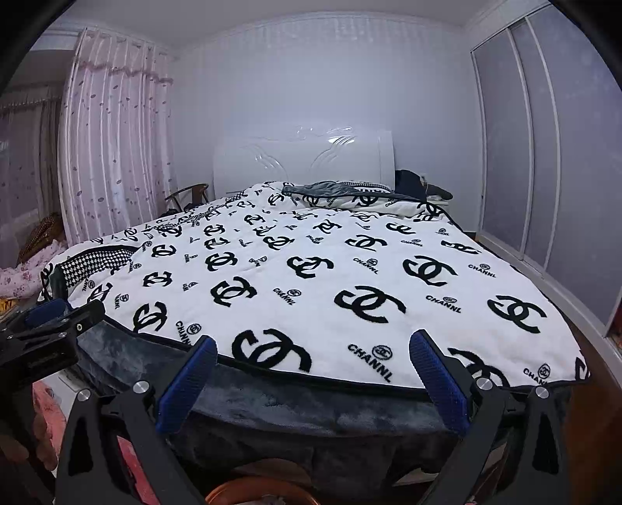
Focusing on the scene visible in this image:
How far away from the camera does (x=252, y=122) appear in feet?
6.70

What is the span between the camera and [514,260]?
1.58 meters

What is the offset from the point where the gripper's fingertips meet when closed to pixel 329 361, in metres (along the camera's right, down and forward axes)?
(0.020, 0.078, 0.153)

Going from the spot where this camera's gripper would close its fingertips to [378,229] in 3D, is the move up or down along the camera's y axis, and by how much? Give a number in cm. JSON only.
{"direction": "up", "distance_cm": 16.3}

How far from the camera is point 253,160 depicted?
6.985 ft

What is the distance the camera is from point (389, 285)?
43.3cm

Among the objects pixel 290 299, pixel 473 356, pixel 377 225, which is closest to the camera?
pixel 473 356

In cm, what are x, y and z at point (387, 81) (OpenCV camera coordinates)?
(73.1, -186.3, 173.4)

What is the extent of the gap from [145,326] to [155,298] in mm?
98

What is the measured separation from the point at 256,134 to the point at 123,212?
149.3cm

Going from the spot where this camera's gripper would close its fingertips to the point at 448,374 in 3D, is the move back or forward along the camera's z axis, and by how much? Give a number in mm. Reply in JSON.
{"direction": "back", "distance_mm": 55}

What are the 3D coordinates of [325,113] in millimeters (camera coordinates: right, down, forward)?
(124, -1511, 1958)

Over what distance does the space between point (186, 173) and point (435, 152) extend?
2.71 m

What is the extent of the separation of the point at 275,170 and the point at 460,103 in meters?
2.13

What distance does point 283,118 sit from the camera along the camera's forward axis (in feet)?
6.60

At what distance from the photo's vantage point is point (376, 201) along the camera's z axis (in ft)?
3.16

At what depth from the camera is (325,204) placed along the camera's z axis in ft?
3.57

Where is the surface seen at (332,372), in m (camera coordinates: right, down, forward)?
(0.023, 0.122, 0.266)

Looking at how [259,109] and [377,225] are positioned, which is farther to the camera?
[259,109]

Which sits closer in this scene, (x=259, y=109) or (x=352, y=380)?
(x=352, y=380)

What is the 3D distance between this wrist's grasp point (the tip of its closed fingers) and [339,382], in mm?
157

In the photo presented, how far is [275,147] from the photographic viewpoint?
2070 mm

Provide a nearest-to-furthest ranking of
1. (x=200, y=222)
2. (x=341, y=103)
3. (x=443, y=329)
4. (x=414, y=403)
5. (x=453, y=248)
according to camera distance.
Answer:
1. (x=414, y=403)
2. (x=443, y=329)
3. (x=453, y=248)
4. (x=200, y=222)
5. (x=341, y=103)

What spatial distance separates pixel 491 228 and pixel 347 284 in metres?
2.42

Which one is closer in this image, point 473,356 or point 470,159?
point 473,356

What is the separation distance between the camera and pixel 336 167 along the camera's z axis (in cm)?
205.2

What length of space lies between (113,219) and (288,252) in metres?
1.85
